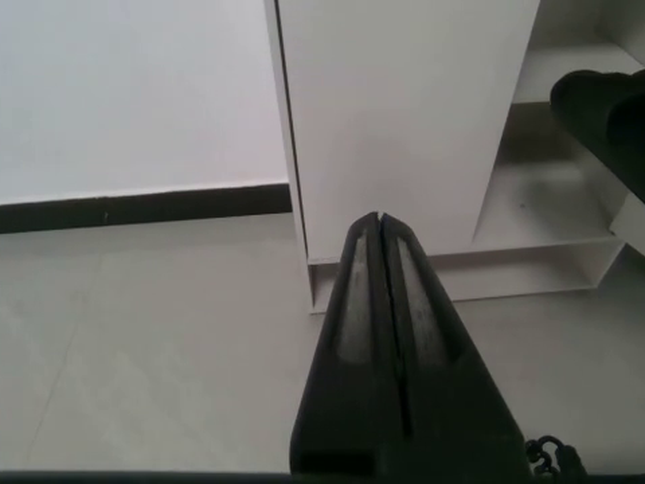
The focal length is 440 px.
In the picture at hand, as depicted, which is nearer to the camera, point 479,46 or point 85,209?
point 479,46

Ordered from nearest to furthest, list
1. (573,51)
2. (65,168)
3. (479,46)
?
(479,46), (573,51), (65,168)

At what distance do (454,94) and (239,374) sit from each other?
0.446 m

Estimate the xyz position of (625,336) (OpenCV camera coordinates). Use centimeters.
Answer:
(46.0, 14.4, 63.0)

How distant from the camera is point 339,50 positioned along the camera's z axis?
1.212 feet

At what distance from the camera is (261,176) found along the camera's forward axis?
2.379 feet

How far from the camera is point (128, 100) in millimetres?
625

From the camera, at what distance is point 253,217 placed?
764 mm

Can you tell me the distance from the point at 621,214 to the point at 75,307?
31.02 inches

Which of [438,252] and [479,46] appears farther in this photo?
[438,252]

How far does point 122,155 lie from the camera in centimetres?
68.2

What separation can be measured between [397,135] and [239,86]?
28.8 cm

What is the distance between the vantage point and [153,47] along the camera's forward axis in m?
0.578

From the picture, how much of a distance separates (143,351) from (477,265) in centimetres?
52.4

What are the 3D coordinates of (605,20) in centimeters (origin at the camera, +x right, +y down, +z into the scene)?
(38.0, -29.7, 56.3)

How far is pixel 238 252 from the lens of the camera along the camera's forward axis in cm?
72.5

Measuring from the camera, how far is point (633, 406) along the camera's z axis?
0.560m

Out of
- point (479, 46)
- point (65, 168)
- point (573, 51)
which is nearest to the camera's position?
point (479, 46)

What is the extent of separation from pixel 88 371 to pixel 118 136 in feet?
1.114

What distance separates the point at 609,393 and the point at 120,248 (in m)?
0.773

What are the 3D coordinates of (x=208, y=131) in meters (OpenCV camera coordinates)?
(-0.169, -0.166, 0.664)

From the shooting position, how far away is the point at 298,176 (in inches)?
18.18

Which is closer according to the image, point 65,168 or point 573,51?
point 573,51
